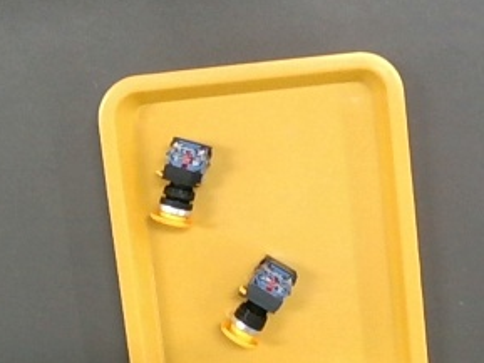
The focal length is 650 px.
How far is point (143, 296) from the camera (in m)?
0.59
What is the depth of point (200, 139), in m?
0.59
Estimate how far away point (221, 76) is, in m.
0.56
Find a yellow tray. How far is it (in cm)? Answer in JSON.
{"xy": [308, 189], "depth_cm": 59.7}
